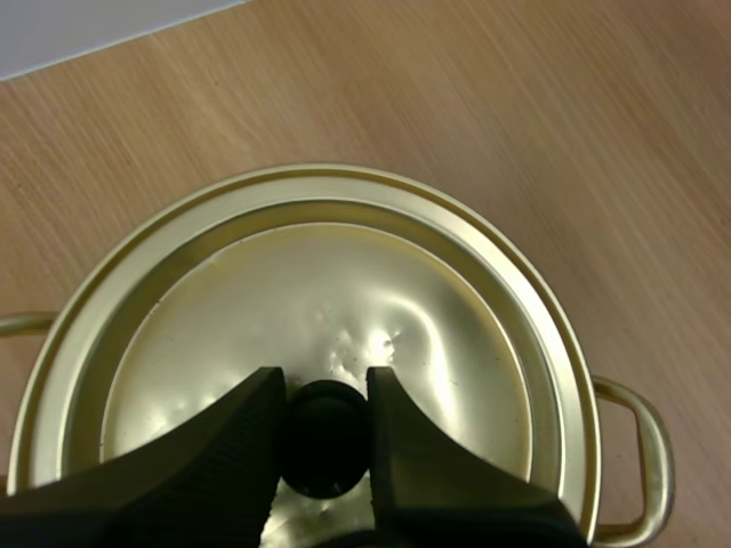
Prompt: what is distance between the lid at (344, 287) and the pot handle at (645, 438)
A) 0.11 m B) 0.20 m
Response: A

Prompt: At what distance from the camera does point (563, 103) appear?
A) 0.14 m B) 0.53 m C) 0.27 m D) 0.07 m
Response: C

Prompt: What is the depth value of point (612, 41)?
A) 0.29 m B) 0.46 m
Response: A

